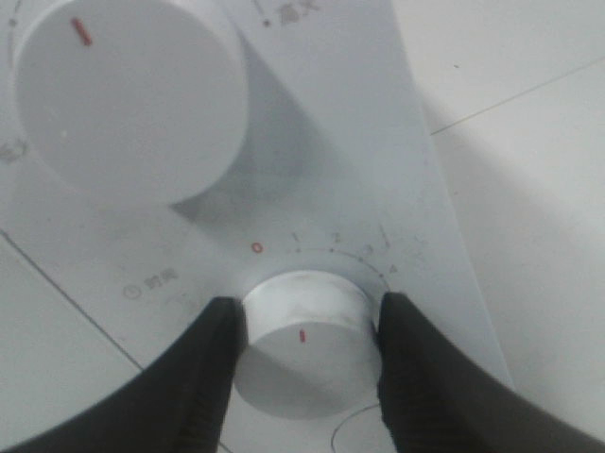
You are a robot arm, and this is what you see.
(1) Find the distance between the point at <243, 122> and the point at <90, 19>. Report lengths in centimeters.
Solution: 2.7
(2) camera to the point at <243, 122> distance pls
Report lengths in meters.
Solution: 0.081
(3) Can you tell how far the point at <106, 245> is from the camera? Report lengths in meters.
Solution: 0.113
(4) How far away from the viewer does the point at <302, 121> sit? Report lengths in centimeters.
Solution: 9.8
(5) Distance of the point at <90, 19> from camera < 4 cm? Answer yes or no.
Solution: No.
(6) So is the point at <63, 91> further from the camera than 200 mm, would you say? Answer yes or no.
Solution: No.
